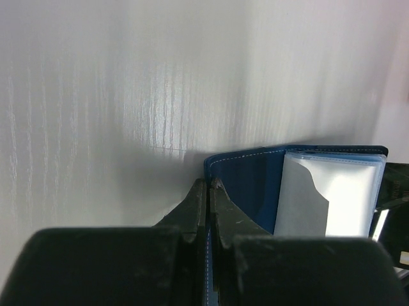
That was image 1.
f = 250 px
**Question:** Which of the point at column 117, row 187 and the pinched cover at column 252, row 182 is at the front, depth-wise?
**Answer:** The point at column 117, row 187 is closest.

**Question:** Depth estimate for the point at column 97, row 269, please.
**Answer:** Close to 31 millimetres.

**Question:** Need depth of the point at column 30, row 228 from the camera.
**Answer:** The depth is 109 millimetres.

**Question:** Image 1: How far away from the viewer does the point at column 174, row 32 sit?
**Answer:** The depth is 119 millimetres.

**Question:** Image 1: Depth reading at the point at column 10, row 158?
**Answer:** Roughly 99 millimetres from the viewpoint.

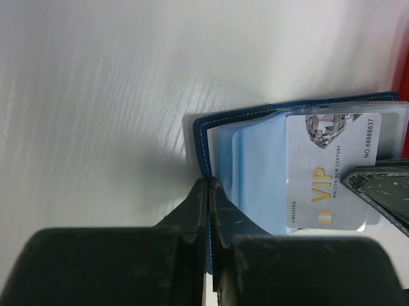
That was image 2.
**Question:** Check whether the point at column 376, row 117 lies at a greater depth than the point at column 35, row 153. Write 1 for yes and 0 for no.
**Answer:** 1

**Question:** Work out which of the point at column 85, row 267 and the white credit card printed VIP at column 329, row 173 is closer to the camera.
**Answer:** Should be the point at column 85, row 267.

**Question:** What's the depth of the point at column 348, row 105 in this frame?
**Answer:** 168 millimetres.

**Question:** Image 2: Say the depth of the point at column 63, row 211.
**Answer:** It's 122 millimetres away.

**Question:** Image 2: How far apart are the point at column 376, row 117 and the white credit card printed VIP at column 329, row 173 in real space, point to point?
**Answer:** My estimate is 43 millimetres.

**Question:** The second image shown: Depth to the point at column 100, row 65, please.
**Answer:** It's roughly 112 millimetres from the lens.

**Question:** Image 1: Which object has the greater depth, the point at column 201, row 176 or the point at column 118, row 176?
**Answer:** The point at column 201, row 176 sits farther back.

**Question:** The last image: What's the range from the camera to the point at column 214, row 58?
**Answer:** Somewhere near 134 millimetres.

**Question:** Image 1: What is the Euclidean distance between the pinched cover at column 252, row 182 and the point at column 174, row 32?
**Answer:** About 102 millimetres, straight-line.

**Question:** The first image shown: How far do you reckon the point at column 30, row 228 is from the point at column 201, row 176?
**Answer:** About 87 millimetres.

